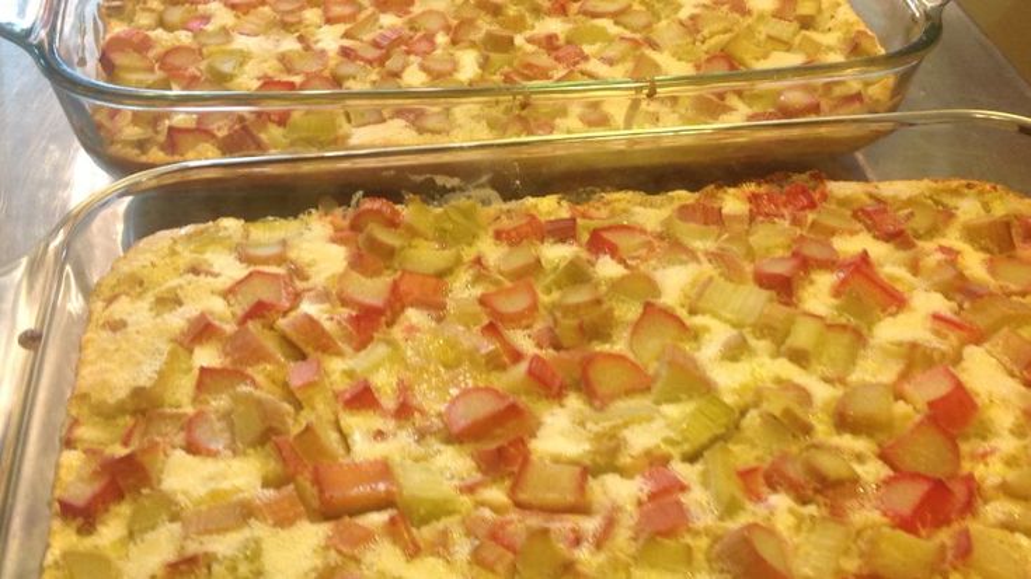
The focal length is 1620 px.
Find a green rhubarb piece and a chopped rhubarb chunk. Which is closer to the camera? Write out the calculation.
Green rhubarb piece: at (731, 302), depth ≈ 43.2 cm
Chopped rhubarb chunk: at (925, 501), depth ≈ 38.3 cm
Compare the depths: 38.3 < 43.2
Answer: chopped rhubarb chunk
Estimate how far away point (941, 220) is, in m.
0.470
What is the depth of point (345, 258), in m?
0.447
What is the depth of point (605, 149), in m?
0.478
